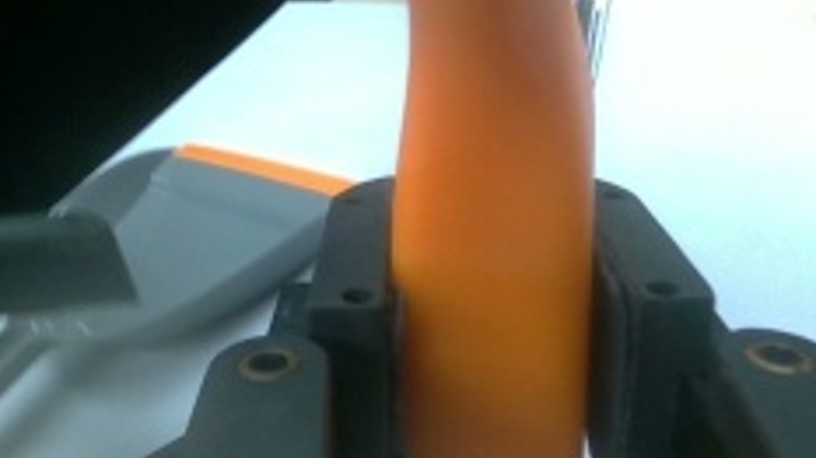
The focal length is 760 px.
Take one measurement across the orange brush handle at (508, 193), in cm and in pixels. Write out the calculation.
True span ≈ 2.1 cm
Opposite edges: (397, 199), (590, 189)
Span in pixels = √((590 - 397)² + (199 - 189)²) = 193 px
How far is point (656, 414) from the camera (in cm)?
7.8
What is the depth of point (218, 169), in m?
0.440
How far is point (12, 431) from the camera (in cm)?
35.0
